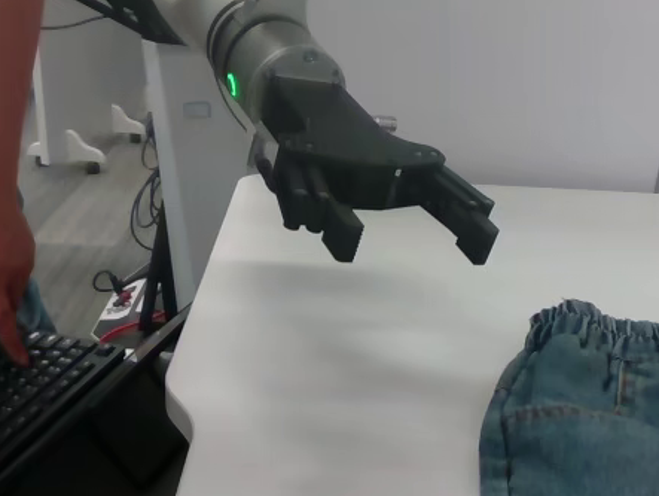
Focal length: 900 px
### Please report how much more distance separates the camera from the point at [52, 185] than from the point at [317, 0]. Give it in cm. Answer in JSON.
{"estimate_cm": 147.9}

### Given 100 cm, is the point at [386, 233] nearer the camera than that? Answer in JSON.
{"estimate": true}

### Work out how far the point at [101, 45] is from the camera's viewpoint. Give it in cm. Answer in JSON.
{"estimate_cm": 245.3}

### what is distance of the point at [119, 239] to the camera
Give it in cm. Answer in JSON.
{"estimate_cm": 194.6}

